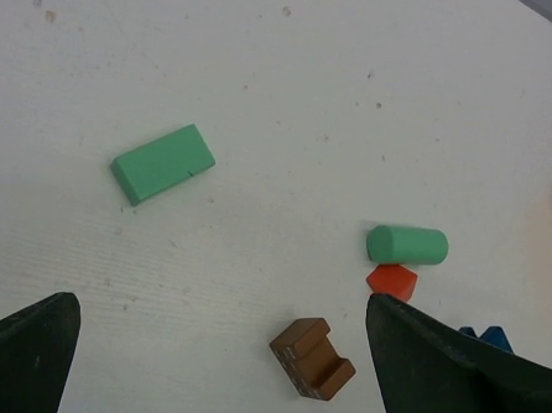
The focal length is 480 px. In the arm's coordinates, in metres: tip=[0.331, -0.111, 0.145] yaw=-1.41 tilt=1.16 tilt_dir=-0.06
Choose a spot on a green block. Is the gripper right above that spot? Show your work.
Green block: at (170, 160)
Where the gripper would land: (113, 350)
Error right in the picture ≈ 0.023 m
Error up in the picture ≈ 0.114 m
Picture right, in the arm's axes = (cos(yaw), sin(yaw)) = (cos(-1.41), sin(-1.41)) = (0.160, -0.987)
Picture up, in the arm's axes = (-sin(yaw), cos(yaw)) = (0.987, 0.160)
Move = error right · picture right + error up · picture up = 0.023 · (0.160, -0.987) + 0.114 · (0.987, 0.160) = (0.116, -0.004) m
Goal = tip + move = (0.331, -0.111) + (0.116, -0.004) = (0.447, -0.115) m
Distance to move = √(0.116² + (-0.004)²) = 0.116 m
Lined up (within 0.02 m)? 0.116 ≥ 0.02, so no
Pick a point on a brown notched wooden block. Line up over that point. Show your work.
Brown notched wooden block: at (318, 372)
Where the gripper would land: (113, 350)
Error right in the picture ≈ 0.128 m
Error up in the picture ≈ -0.012 m
Picture right, in the arm's axes = (cos(yaw), sin(yaw)) = (cos(-1.41), sin(-1.41)) = (0.160, -0.987)
Picture up, in the arm's axes = (-sin(yaw), cos(yaw)) = (0.987, 0.160)
Move = error right · picture right + error up · picture up = 0.128 · (0.160, -0.987) + (-0.012) · (0.987, 0.160) = (0.009, -0.128) m
Goal = tip + move = (0.331, -0.111) + (0.009, -0.128) = (0.340, -0.239) m
Distance to move = √(0.009² + (-0.128)²) = 0.128 m
Lined up to begin with (within 0.02 m)? 0.128 ≥ 0.02, so no
